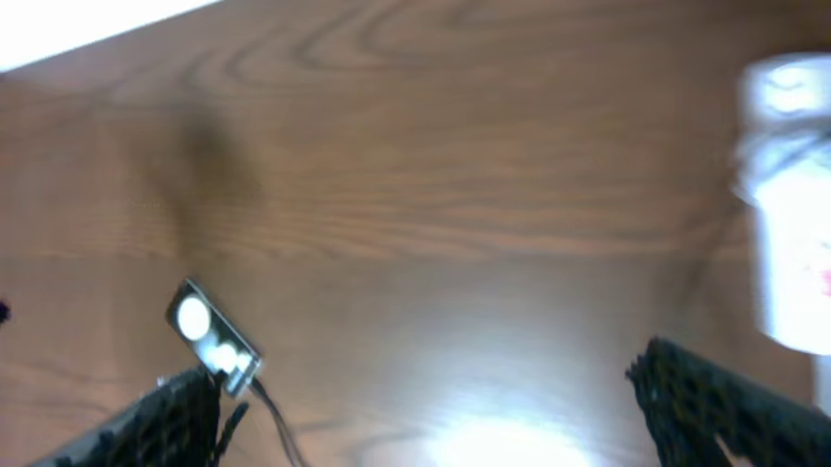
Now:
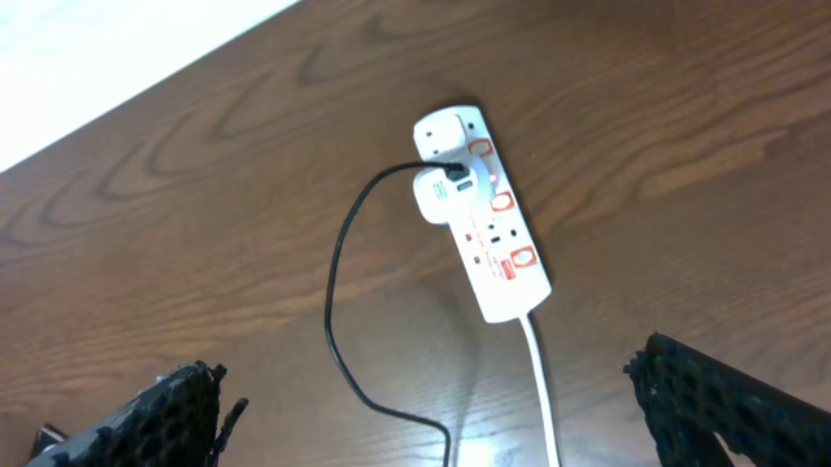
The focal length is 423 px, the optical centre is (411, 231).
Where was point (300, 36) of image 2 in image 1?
out of view
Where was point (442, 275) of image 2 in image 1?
[720, 265]
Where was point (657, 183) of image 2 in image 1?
out of view
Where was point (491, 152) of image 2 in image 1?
out of view
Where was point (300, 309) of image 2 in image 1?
[511, 247]
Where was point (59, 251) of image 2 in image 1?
[238, 107]
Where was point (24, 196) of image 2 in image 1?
[213, 40]
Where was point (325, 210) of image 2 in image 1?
[578, 144]
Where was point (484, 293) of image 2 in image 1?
[799, 308]
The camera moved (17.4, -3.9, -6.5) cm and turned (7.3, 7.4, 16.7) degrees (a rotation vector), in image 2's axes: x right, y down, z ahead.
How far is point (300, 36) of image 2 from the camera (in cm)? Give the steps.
In image 1: out of view, so can't triangulate
Estimated depth ≈ 49.1 cm
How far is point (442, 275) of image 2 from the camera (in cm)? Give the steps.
In image 1: (720, 265)
Lens distortion: small
Without the rotation = (720, 265) rotated by (-7.3, -7.4, -16.7) degrees = (649, 238)
Parallax in x = 649 − 442 = 207 px
Pixels from centre = 649 − 411 = 238 px
Depth = (focal length × move right − pixels from centre × move ahead) / parallax = (423 × 17.4 − 238 × (-6.5)) / 207 = (7360.2 − (-1547)) / 207 = 8907.2 / 207 = 43.0 cm
